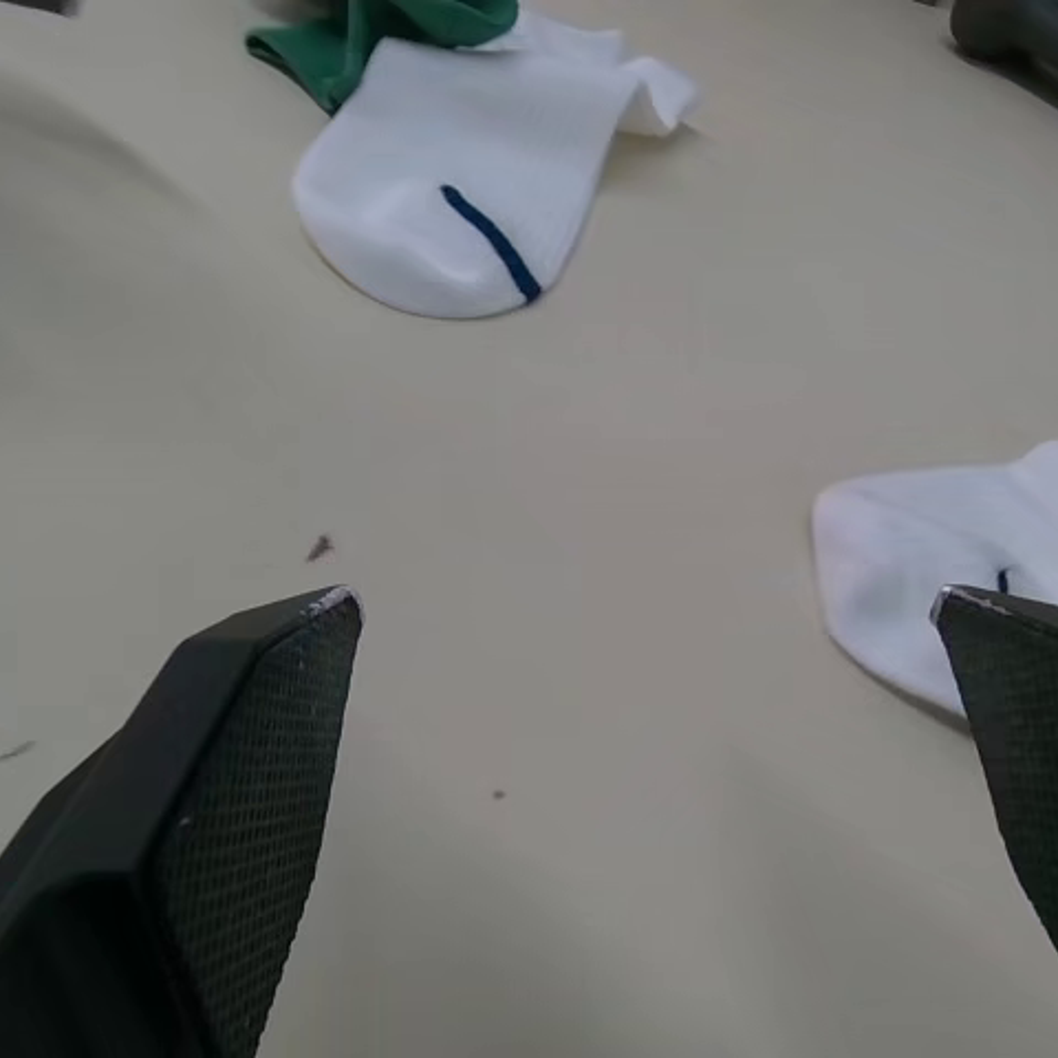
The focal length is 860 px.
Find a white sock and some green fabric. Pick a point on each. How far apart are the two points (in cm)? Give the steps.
White sock: at (446, 186), depth ≈ 24.3 cm
Green fabric: at (325, 54), depth ≈ 27.7 cm
Offset across the image ≈ 7.3 cm
Depth offset = 27.7 − 24.3 = 3.4 cm
Distance = √(offset across the image² + depth offset²) = √(7.3² + 3.4²) = 8.1 cm
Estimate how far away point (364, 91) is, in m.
0.258
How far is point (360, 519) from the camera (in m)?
0.171
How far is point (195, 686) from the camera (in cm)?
7.0
